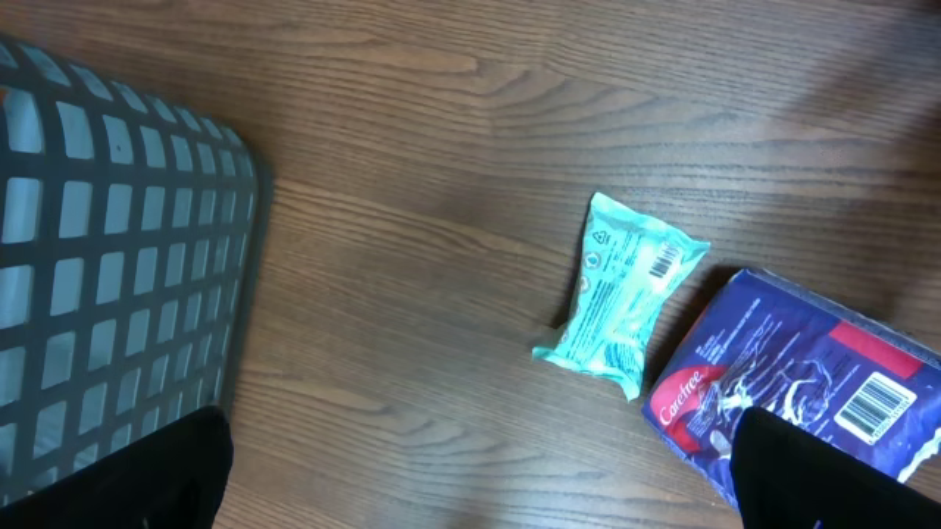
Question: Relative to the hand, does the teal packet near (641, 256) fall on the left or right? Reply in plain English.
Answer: Right, I think.

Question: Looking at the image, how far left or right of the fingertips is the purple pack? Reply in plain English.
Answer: From here, 17.0 cm right.

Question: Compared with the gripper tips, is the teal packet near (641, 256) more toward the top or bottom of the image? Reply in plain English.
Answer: The teal packet near (641, 256) is nearer the top of the image than the gripper tips.

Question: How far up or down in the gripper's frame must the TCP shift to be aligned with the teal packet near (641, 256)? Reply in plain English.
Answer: Shift 6.6 cm down.

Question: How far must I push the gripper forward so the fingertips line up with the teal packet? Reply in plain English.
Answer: Estimated 22.6 cm.

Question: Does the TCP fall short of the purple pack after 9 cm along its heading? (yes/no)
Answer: yes

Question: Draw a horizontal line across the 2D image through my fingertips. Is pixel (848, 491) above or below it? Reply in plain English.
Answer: Pixel (848, 491) appears below the fingertips in the 2D image.

